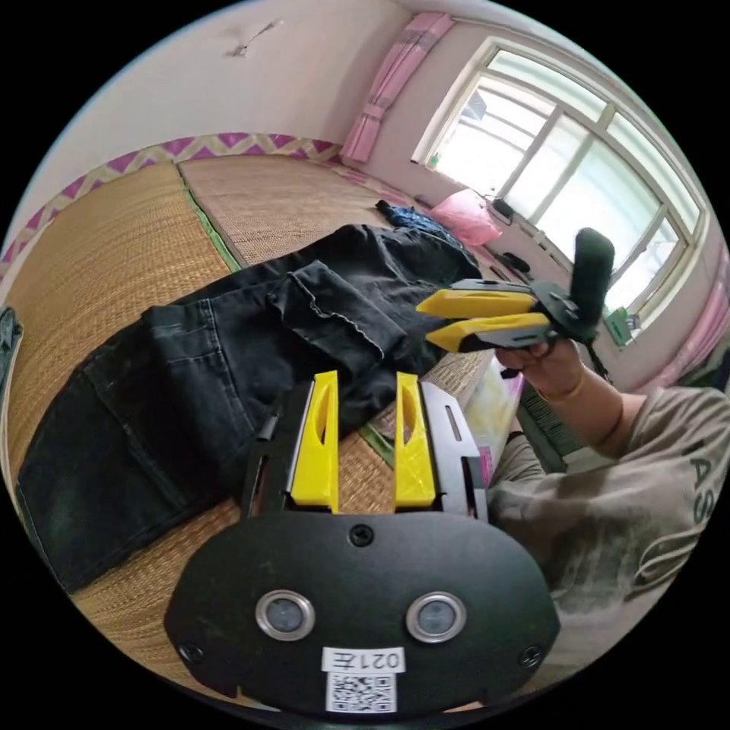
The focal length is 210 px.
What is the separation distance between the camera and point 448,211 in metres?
0.80

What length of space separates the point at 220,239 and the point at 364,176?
5.014ft

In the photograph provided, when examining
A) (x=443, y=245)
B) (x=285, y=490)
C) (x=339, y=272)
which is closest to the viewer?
(x=285, y=490)

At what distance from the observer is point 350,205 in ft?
1.98

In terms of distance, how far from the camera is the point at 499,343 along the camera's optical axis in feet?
0.46

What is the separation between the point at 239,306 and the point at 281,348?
0.267ft

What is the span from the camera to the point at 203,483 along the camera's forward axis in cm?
11.9

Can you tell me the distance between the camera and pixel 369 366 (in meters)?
0.23

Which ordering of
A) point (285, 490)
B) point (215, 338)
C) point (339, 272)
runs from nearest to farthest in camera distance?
point (285, 490)
point (215, 338)
point (339, 272)

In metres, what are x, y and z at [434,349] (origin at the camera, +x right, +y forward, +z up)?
(0.096, 0.298, 0.030)

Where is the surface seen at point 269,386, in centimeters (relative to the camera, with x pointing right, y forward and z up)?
(-8.8, 18.1, -1.5)

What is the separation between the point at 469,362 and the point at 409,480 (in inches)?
12.96

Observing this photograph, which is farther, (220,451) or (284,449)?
(220,451)

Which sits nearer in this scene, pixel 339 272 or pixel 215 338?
pixel 215 338

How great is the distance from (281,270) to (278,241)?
0.10 m

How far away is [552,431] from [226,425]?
211.6cm

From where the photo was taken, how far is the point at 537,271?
1.01 metres

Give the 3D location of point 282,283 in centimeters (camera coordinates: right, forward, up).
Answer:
(-11.0, 25.4, 11.3)

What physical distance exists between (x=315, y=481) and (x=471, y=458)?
0.06 m

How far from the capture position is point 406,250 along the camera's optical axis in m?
0.41

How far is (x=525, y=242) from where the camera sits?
0.99 meters

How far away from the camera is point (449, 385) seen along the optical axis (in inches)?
11.47
